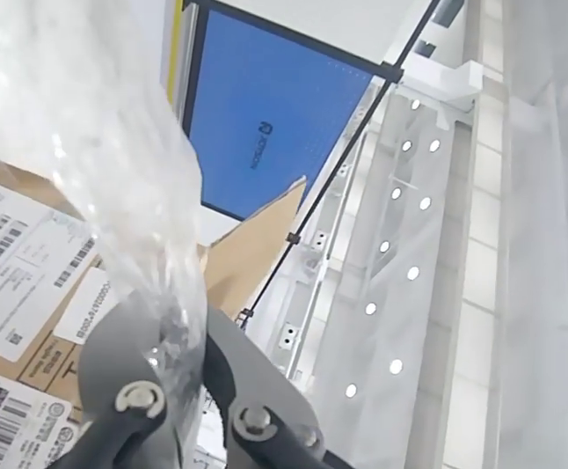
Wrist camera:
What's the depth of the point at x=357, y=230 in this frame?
7.55 meters

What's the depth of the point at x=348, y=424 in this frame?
6.67 meters

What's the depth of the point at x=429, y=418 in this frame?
5.85 meters

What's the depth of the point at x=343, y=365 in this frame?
7.04 meters

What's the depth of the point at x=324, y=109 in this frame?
2.58 meters

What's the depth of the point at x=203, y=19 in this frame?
2.39 meters

